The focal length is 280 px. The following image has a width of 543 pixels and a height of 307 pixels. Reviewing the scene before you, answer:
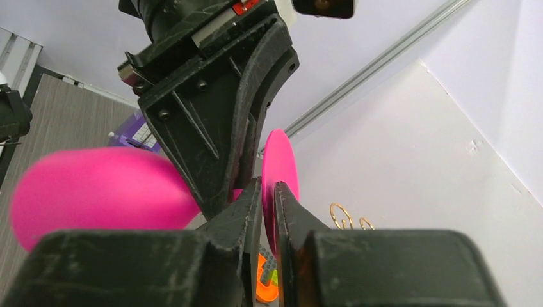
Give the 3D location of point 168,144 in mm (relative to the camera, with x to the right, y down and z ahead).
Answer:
(-63, -6, 165)

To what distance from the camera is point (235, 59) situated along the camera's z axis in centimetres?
16.3

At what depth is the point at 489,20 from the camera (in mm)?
699

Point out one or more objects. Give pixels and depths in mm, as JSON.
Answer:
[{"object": "bowl", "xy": [95, 192], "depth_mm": 149}]

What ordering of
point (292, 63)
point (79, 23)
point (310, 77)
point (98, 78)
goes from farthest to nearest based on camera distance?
point (310, 77) > point (98, 78) > point (79, 23) > point (292, 63)

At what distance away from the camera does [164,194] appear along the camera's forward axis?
15.9 cm

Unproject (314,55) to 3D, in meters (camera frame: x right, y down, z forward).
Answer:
(0.120, -0.284, 0.796)

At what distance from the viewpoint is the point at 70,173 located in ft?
0.499

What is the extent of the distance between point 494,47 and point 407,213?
0.463 meters

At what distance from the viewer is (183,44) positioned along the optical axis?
0.160 metres

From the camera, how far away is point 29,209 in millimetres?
150

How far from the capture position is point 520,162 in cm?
58.8

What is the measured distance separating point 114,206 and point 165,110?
61mm

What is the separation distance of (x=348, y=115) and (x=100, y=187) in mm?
836

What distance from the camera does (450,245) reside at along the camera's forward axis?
0.111 feet

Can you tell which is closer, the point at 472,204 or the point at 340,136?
the point at 472,204

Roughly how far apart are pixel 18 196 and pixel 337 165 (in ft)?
2.634

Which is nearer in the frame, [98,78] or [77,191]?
[77,191]
